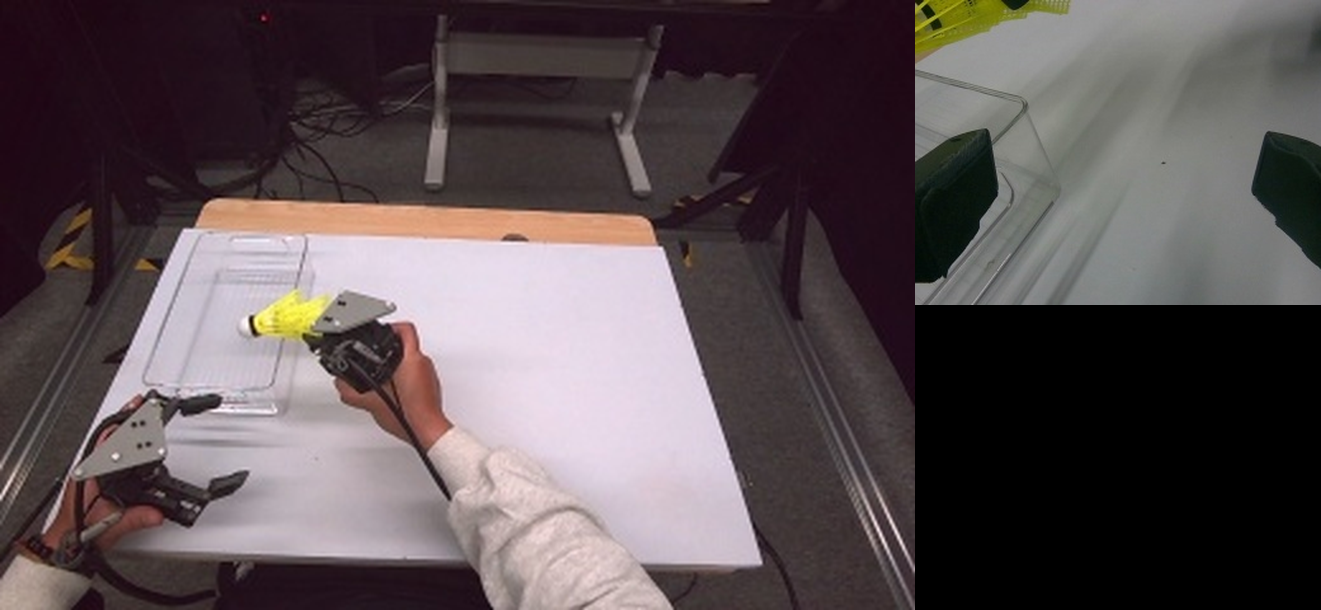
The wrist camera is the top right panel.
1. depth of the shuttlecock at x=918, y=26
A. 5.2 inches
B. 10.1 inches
A.
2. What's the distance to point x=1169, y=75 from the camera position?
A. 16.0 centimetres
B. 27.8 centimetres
B.
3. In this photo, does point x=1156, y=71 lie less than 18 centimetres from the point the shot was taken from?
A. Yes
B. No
B.
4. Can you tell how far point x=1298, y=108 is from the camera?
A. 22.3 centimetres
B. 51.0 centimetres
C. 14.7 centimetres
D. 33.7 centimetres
A.
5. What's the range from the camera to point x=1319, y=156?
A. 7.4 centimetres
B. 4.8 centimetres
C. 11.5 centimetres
A.
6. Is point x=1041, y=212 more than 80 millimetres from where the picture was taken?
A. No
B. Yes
B.
